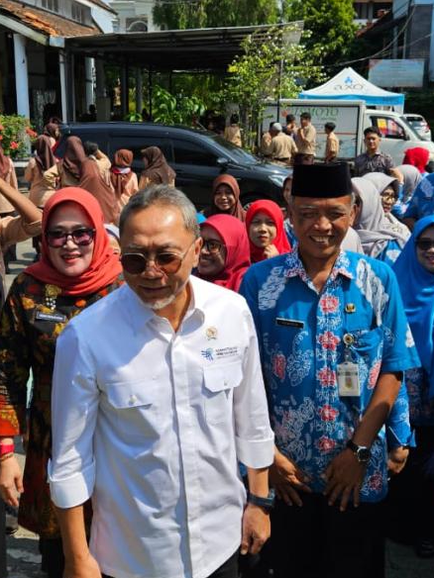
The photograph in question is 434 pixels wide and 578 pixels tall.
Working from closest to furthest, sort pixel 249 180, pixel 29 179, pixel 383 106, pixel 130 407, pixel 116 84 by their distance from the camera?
pixel 130 407, pixel 29 179, pixel 249 180, pixel 383 106, pixel 116 84

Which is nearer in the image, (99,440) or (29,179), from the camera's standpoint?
(99,440)

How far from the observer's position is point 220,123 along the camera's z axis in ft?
58.1

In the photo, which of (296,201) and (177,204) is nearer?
(177,204)

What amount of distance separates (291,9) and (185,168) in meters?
29.9

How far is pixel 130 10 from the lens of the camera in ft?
158

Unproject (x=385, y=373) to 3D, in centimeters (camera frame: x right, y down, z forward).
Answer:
(60, 30, 242)

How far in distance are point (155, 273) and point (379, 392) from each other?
1.00 metres

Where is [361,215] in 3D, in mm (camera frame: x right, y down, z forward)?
(947, -489, 4391)

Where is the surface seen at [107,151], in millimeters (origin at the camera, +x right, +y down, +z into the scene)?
(-1768, -2216, 10616)

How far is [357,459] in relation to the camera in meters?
2.34

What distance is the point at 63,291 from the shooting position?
95.3 inches

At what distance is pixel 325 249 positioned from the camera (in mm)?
2345

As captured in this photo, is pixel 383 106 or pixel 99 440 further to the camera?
pixel 383 106

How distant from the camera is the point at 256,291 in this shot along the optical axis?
245 centimetres

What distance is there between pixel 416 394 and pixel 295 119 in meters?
14.6

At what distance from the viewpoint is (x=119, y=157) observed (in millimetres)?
7828

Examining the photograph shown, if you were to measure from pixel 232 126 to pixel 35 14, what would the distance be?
6040 mm

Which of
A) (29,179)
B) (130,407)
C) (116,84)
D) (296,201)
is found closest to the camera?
(130,407)

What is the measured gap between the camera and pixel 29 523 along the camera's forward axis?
2.50m

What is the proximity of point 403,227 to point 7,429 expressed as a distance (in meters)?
3.34

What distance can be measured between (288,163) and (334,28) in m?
26.8

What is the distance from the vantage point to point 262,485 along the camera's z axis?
226 centimetres
